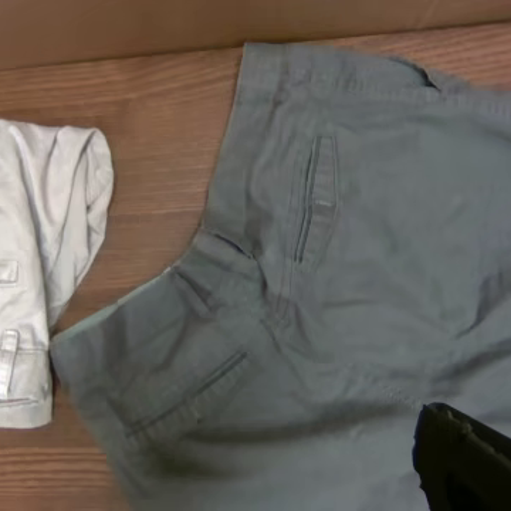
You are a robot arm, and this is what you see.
For the fingers to line up with the grey fabric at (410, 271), the hand should shift 7.5 inches to the right.
The forward offset of the grey fabric from the gripper's fingertips along the gripper's pointing direction is 11.6 inches.
